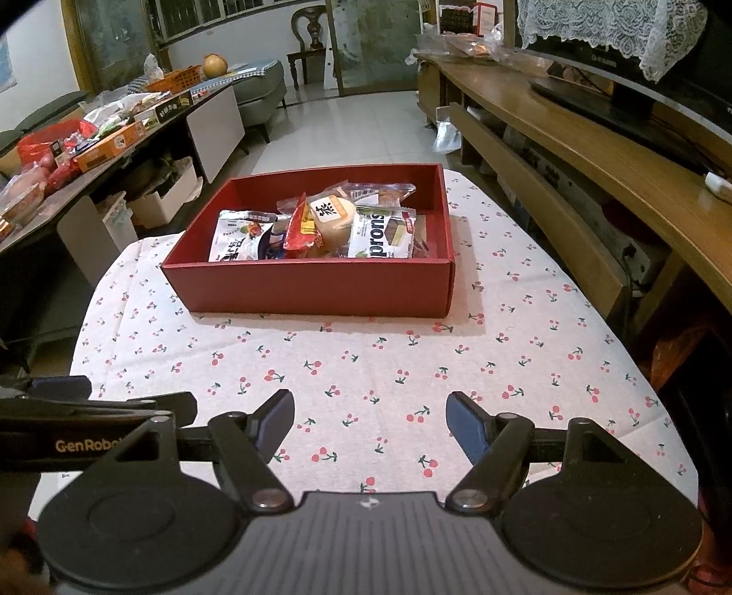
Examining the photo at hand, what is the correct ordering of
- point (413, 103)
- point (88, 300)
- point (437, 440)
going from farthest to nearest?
point (413, 103) > point (88, 300) > point (437, 440)

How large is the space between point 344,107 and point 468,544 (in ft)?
7.753

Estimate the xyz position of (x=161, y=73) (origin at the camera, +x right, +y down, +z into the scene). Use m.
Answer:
(-1.123, -1.316, 1.217)

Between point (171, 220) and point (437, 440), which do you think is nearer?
point (437, 440)

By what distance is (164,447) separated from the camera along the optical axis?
6.5 cm

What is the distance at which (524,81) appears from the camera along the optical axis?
2.023ft

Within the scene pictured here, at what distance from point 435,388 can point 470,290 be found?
11.8 centimetres

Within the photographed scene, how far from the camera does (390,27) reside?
1909mm

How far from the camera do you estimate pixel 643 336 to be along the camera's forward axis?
288 millimetres

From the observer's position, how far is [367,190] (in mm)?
390

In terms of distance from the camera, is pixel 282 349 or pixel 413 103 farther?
pixel 413 103

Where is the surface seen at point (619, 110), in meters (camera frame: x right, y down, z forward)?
(0.477, -0.396, 0.430)

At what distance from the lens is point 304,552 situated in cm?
4.3

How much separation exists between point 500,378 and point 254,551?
259 millimetres

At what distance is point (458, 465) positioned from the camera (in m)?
0.225

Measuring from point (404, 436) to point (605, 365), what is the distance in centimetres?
19.8

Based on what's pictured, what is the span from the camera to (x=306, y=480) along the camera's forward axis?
8.90 inches

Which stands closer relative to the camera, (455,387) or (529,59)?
(455,387)

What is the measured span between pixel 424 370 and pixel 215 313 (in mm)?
227

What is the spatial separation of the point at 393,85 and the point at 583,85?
2.055 m

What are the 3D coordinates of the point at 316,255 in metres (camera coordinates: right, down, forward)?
(-0.052, -0.061, 0.327)

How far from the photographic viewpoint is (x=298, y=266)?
28.0 centimetres

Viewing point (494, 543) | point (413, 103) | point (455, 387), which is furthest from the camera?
point (413, 103)
